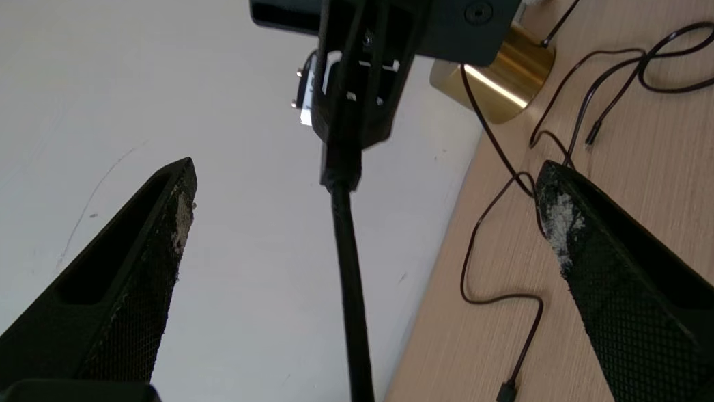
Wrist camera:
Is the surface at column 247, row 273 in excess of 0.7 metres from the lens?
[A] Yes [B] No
[B]

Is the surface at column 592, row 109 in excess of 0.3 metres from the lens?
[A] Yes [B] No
[A]

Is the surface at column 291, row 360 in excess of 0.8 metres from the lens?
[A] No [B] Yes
[A]

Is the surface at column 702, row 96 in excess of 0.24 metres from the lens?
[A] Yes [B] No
[A]

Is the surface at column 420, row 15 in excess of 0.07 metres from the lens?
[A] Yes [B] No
[A]

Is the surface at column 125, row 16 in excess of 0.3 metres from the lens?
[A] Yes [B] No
[A]

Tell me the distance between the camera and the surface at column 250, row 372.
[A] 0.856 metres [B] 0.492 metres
[B]

